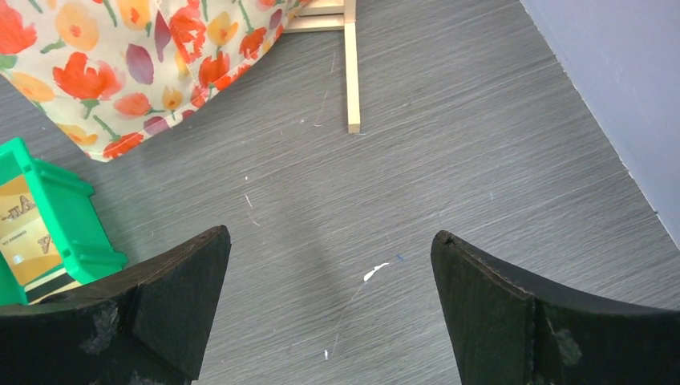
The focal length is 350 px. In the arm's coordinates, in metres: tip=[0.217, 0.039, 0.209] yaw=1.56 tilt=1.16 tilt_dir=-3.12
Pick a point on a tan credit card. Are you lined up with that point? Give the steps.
Tan credit card: pixel (29, 252)
Spot straight below the gripper: (347, 271)
Gap right in the picture ≈ -0.326 m
Gap up in the picture ≈ 0.018 m
Picture right, in the arm's axes = (cos(yaw), sin(yaw)) = (cos(1.56), sin(1.56)) = (0.011, 1.000)
Picture up, in the arm's axes = (-sin(yaw), cos(yaw)) = (-1.000, 0.011)
Move = gap right × picture right + gap up × picture up = -0.326 × (0.011, 1.000) + 0.018 × (-1.000, 0.011) = (-0.022, -0.326) m
Goal = tip + move = (0.217, 0.039) + (-0.022, -0.326) = (0.195, -0.287) m
Length of the move = √((-0.022)² + (-0.326)²) = 0.327 m
Lined up (within 0.02 m)? 0.327 ≥ 0.02, so no
